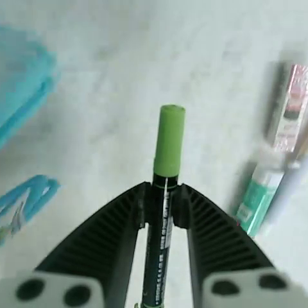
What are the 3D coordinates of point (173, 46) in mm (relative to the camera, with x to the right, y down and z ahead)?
(13, -69, 186)

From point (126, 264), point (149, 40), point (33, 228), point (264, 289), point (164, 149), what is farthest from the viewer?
point (33, 228)

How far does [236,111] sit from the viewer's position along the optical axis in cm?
19.7

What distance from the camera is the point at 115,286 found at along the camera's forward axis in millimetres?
88

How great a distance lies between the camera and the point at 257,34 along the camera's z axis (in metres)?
0.180

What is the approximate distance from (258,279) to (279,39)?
0.159 meters

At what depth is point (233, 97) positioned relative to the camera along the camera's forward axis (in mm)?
194

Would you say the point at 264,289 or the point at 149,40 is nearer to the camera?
the point at 264,289

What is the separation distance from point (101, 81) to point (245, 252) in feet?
0.485

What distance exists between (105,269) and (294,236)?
19.4 cm

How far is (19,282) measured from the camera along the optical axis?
7.7 centimetres

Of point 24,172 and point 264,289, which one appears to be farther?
point 24,172

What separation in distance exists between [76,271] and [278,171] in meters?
0.167

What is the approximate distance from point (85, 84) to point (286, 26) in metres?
0.135

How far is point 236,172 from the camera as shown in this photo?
21.3cm

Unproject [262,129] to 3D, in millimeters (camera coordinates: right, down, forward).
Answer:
(77, -17, 200)

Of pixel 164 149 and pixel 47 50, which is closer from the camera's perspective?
pixel 164 149

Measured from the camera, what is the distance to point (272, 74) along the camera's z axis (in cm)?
18.8

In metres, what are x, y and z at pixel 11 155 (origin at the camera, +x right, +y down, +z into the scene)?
(-0.104, 0.001, 0.220)

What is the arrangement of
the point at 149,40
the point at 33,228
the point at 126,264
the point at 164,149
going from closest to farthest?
1. the point at 126,264
2. the point at 164,149
3. the point at 149,40
4. the point at 33,228

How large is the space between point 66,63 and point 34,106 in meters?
0.035

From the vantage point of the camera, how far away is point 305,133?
0.201 metres

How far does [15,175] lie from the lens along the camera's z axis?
0.741 feet
